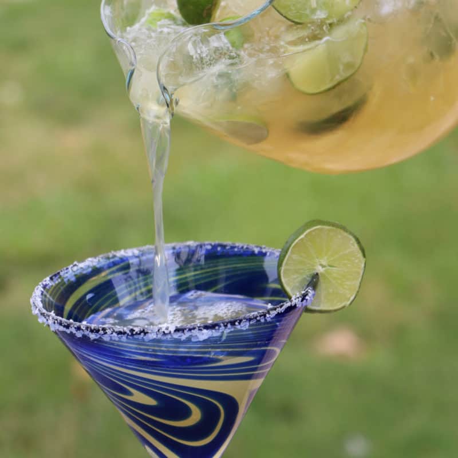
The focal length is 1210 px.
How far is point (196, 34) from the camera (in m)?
0.52
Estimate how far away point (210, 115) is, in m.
0.55
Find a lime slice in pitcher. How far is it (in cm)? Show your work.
Position in the image: (328, 58)
Endpoints: (292, 84), (367, 31)
Span in pixels = sqrt((367 - 292)^2 + (84 - 31)^2) = 92 px
True span ≈ 4.0 cm
Distance from the camera = focal length * true span / span in pixels = 1210 * 4.0 / 92 = 52.6 cm
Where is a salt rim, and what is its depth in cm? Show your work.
Position in the image: (161, 328)
Endpoints: (32, 306), (314, 294)
Span in pixels = sqrt((314 - 32)^2 + (306 - 294)^2) = 282 px
True span ≈ 11.7 cm
Distance from the camera = focal length * true span / span in pixels = 1210 * 11.7 / 282 = 50.2 cm
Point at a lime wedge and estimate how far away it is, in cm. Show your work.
Position in the image: (324, 262)
Endpoints: (297, 230), (351, 302)
Span in pixels = sqrt((351 - 297)^2 + (302 - 230)^2) = 90 px
True span ≈ 4.3 cm
Distance from the camera = focal length * true span / span in pixels = 1210 * 4.3 / 90 = 57.8 cm
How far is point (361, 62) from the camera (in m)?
0.54
